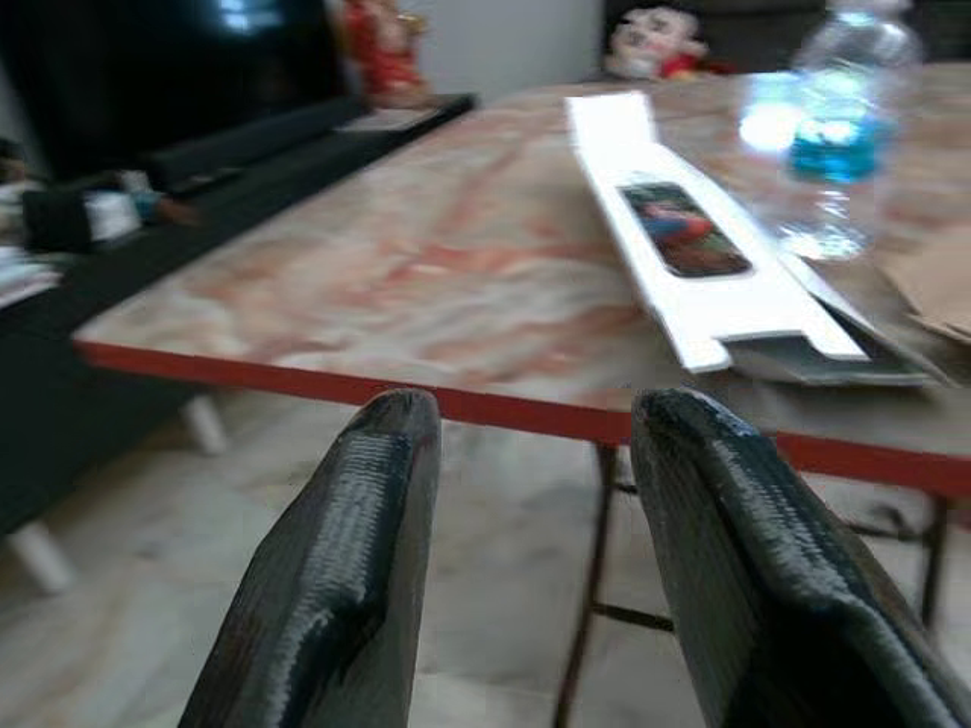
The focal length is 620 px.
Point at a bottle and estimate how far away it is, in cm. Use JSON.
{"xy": [854, 67], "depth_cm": 30.1}
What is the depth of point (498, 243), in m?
0.423
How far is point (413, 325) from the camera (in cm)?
33.6
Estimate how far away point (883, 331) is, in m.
0.270
